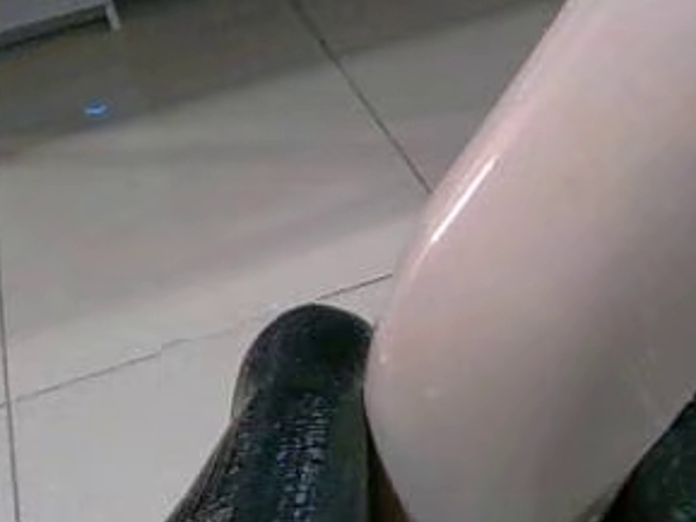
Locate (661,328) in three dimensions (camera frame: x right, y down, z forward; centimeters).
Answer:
(2.0, 0.4, 6.1)

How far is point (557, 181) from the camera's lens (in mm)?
60

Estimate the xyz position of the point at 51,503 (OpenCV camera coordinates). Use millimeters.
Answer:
(-279, 231, 930)

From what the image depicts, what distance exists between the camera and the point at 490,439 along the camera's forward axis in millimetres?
66

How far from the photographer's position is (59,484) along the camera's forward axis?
0.946 metres

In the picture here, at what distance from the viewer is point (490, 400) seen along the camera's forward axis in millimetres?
65

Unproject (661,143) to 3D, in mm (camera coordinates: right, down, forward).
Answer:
(19, -7, 57)

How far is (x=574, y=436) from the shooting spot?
0.212 feet

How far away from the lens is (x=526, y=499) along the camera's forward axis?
0.067 m

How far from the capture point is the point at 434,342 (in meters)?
0.066

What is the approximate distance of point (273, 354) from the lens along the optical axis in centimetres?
7.6

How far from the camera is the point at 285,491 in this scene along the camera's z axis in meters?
0.061
